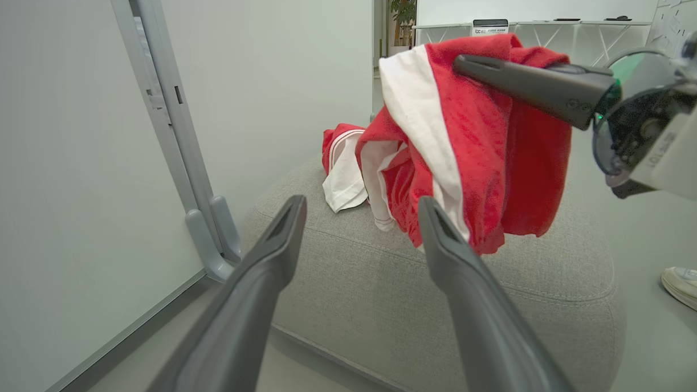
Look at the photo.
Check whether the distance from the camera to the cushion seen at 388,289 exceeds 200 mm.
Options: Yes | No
Yes
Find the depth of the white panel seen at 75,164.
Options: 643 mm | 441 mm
441 mm
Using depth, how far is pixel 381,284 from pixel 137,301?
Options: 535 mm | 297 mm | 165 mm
535 mm
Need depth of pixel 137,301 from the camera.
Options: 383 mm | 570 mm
570 mm
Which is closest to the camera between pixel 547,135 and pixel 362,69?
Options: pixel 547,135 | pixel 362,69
pixel 547,135
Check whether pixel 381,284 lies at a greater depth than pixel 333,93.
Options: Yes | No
No
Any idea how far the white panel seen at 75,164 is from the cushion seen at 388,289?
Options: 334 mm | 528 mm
528 mm
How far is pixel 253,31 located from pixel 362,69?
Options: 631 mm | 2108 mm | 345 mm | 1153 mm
631 mm
